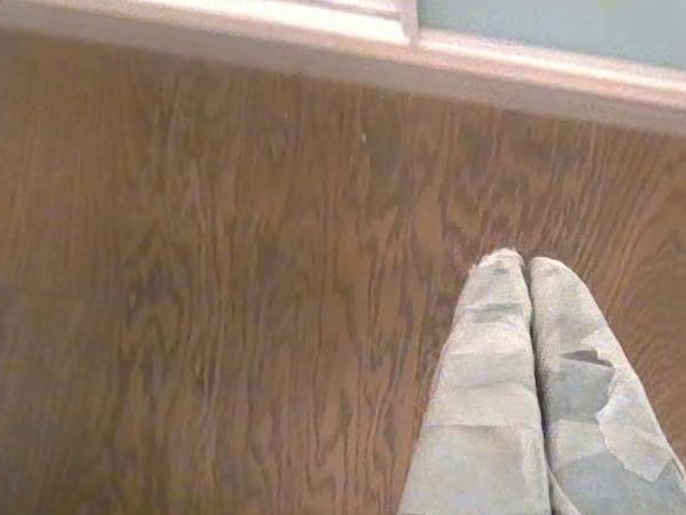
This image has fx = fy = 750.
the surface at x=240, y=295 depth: 61.9 cm
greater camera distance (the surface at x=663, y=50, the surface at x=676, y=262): the surface at x=676, y=262
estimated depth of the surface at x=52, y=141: 65.9 cm
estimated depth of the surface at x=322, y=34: 59.0 cm
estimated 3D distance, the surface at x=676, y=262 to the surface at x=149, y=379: 43.5 cm
